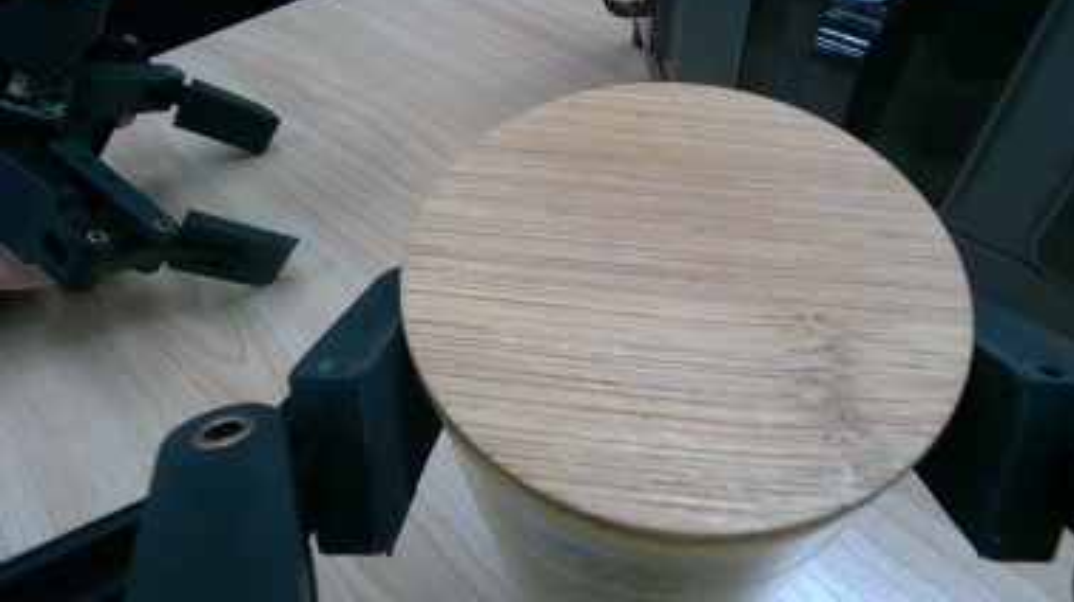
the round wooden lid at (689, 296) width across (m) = 0.055
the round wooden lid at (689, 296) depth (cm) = 6.1
